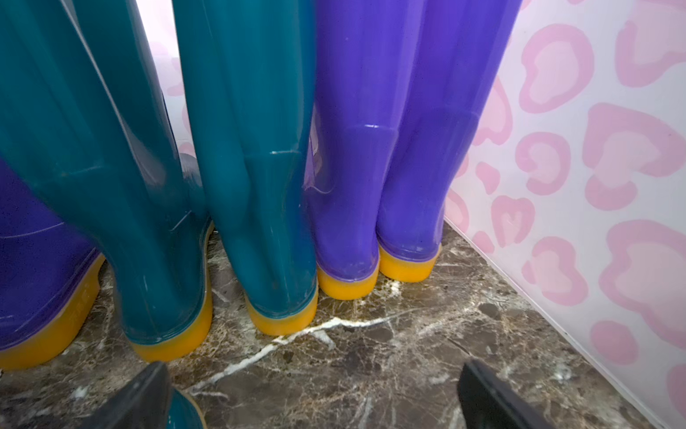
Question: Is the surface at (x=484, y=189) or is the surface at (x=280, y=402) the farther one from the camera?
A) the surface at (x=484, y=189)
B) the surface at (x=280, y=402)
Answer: A

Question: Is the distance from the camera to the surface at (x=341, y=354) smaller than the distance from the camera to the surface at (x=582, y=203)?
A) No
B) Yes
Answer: B

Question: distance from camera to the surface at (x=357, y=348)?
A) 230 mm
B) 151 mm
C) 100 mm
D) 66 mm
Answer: A

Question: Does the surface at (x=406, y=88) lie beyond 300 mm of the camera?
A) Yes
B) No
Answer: B

